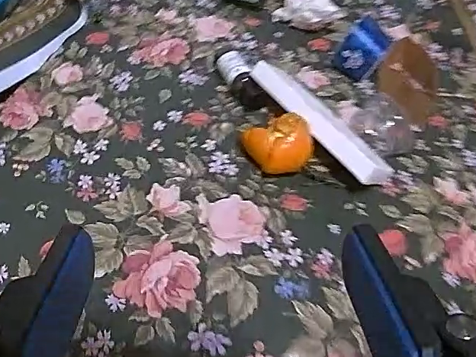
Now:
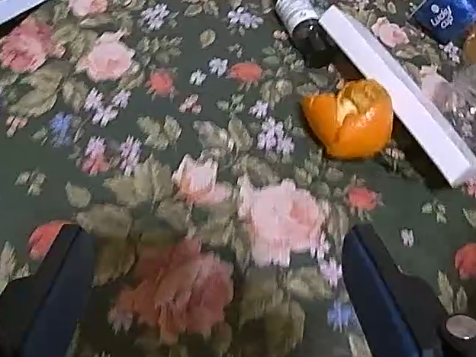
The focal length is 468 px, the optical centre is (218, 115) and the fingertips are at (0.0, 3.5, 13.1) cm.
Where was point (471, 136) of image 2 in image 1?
[384, 150]
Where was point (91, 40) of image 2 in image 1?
[73, 103]
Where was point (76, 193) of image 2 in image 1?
[73, 215]
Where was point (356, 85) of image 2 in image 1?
[281, 118]
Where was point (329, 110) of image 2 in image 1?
[262, 140]
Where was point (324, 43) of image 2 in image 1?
[255, 91]
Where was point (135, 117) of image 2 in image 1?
[113, 157]
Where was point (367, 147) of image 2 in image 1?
[293, 164]
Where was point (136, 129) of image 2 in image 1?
[115, 166]
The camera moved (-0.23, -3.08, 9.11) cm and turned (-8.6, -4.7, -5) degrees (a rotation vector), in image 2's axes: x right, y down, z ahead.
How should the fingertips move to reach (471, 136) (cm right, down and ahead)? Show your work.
Same point in image 1: (384, 150)
Lens distortion: too large to triangulate
Depth ≈ 31.2 cm
Right of the camera ≈ 18.9 cm
Down from the camera ≈ 1.6 cm
Offset = (right, down, depth) - fingertips = (18.9, 1.6, 31.2) - (0.0, 3.5, 13.1) = (18.9, -1.9, 18.1) cm
Between the fingers? no
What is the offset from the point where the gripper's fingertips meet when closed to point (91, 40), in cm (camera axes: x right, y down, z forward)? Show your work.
Same point in image 1: (73, 103)
Lens distortion: too large to triangulate
Depth ≈ 34.4 cm
Right of the camera ≈ -9.6 cm
Down from the camera ≈ -5.7 cm
Offset = (right, down, depth) - fingertips = (-9.6, -5.7, 34.4) - (0.0, 3.5, 13.1) = (-9.6, -9.2, 21.3) cm
Between the fingers? no
